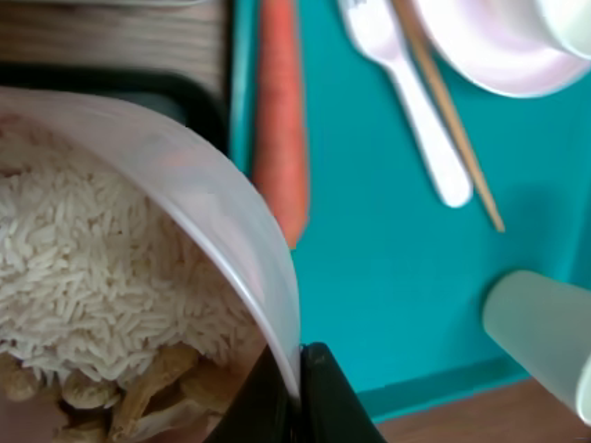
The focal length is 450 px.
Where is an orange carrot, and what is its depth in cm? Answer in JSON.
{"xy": [278, 148], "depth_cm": 20.5}
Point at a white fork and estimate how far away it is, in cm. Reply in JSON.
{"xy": [368, 13], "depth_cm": 22.0}
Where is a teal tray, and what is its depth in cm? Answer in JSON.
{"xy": [399, 256], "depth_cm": 27.9}
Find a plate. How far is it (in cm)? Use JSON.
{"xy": [510, 65], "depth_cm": 26.8}
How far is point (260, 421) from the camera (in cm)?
6.0
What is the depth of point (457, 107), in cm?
26.6
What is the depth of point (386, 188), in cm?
26.1
